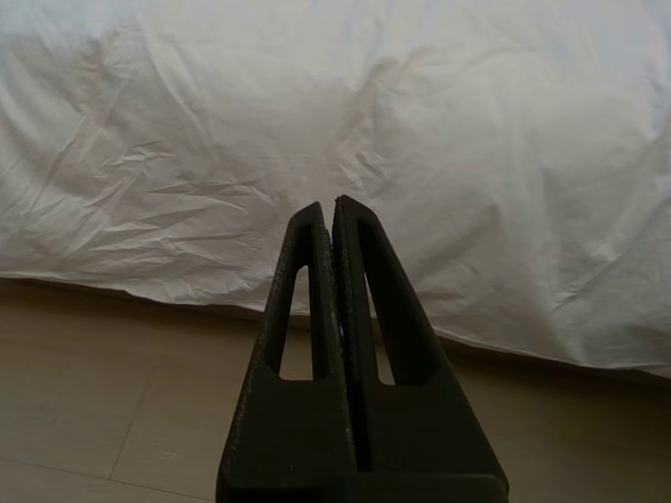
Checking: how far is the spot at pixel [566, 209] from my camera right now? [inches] 24.2 in.
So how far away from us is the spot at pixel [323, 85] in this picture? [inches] 23.1 in.
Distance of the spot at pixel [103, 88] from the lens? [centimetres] 60.4 cm.
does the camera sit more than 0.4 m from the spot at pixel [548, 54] Yes.
